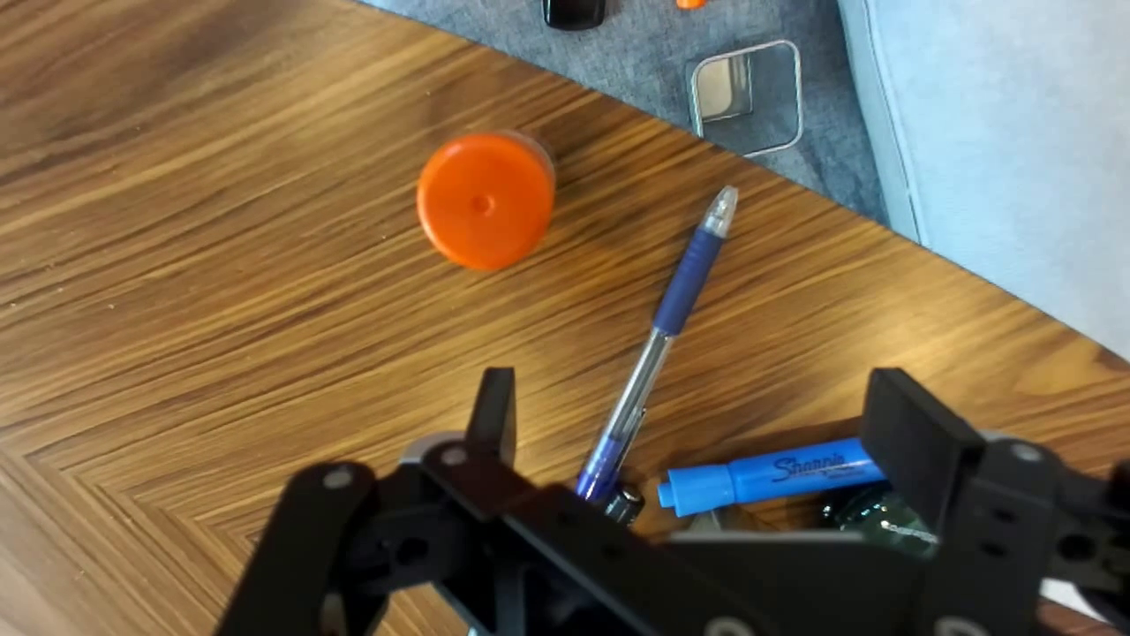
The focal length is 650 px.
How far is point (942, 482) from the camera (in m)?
0.128
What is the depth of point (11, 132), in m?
0.222
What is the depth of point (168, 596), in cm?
27.7
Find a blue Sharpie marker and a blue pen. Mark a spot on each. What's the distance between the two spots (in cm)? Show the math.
Blue Sharpie marker: at (822, 466), depth ~ 24.4 cm
Blue pen: at (602, 466), depth ~ 25.3 cm
Difference in the image plane ~ 8.2 cm
Depth difference = 25.3 - 24.4 = 0.9 cm
Total distance = sqrt(difference in the image plane**2 + depth difference**2) = sqrt(8.2**2 + 0.9**2) = 8.2 cm
